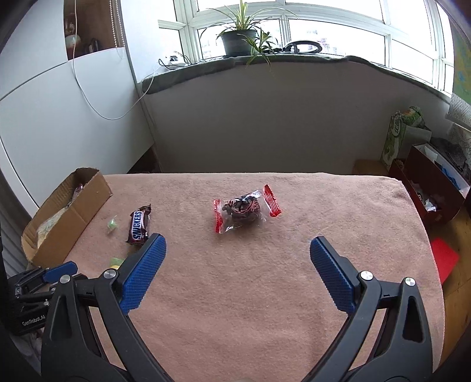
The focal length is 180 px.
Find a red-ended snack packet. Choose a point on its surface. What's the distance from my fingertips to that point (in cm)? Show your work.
Where the fingertips would meet: at (238, 235), depth ≈ 12.9 cm
Red-ended snack packet: at (249, 208), depth ≈ 22.4 cm
Ahead = object depth − fingertip depth = 22.4 − 12.9 = 9.5 cm
Right of the fingertips ≈ 1.5 cm
Down from the fingertips ≈ -0.7 cm
Straight-line distance = √(ahead² + right² + down²) = √(9.5² + 1.5² + (-0.7)²) = 9.6 cm
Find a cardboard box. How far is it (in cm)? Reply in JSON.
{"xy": [84, 211], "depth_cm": 25.9}
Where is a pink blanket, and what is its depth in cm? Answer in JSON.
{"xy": [238, 304], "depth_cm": 15.8}
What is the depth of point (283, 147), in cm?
72.8
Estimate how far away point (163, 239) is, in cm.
10.5
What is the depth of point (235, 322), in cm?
14.2
